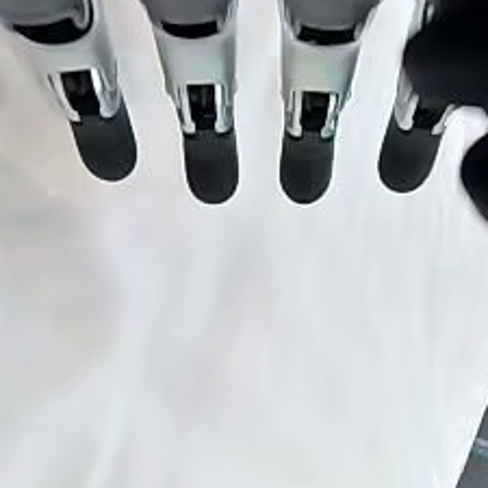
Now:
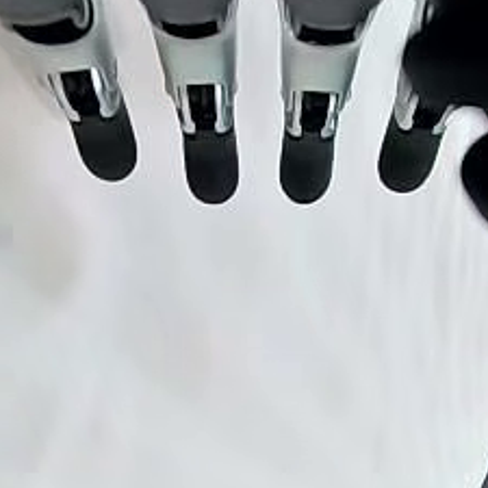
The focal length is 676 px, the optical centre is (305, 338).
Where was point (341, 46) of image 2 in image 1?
on the gripper
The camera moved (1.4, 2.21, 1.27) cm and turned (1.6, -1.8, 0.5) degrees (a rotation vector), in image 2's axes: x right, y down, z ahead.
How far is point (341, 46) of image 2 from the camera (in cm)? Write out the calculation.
In image 1: it moves with the camera, so can't triangulate
Depth ~ 13.3 cm
